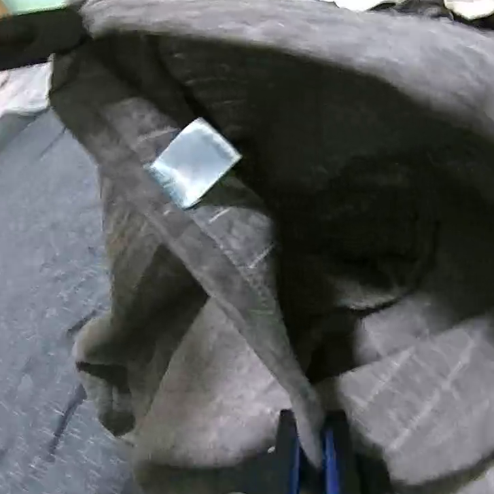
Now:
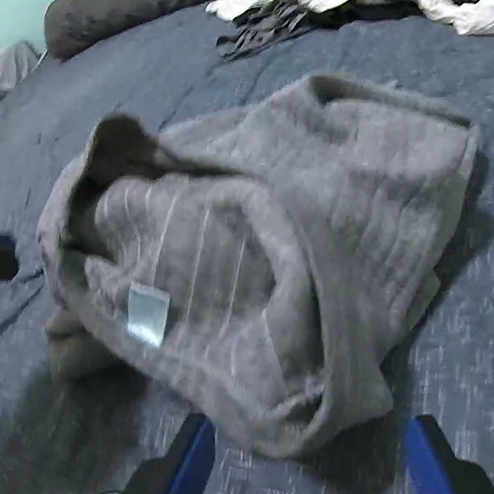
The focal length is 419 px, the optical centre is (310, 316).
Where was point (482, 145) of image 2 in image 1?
out of view
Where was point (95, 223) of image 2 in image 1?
moved
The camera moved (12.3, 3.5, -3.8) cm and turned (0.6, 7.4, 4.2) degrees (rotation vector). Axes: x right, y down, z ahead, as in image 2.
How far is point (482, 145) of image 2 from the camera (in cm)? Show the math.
Match in image 1: out of view, so can't triangulate
Depth ≈ 31.6 cm
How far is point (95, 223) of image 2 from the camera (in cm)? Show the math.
Match in image 1: it moved, so can't triangulate
Depth ≈ 20.7 cm
